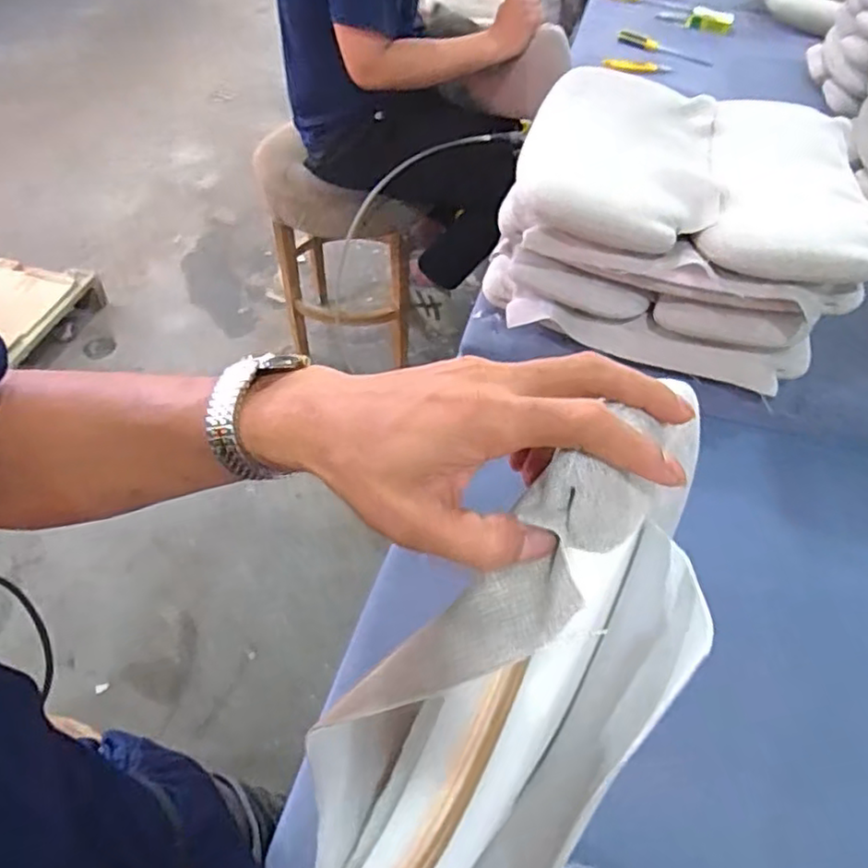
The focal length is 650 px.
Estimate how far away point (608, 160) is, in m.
0.850
